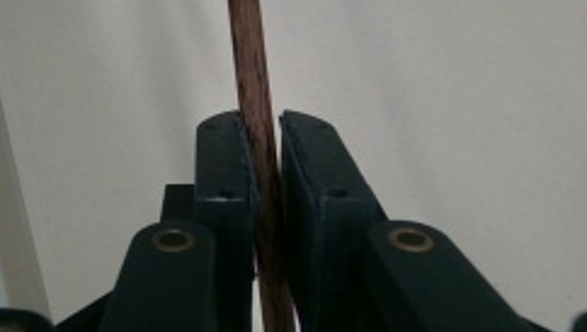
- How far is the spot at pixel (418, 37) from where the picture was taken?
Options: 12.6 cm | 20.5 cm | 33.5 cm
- 20.5 cm
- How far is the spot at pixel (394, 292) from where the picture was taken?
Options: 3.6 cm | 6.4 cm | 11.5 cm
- 6.4 cm
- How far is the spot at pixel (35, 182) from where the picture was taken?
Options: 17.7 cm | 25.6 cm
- 17.7 cm
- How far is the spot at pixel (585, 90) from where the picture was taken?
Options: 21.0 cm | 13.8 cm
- 21.0 cm
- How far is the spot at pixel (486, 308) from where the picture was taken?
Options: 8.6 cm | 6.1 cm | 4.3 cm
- 6.1 cm
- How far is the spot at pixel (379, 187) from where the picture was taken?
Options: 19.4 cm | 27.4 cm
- 19.4 cm
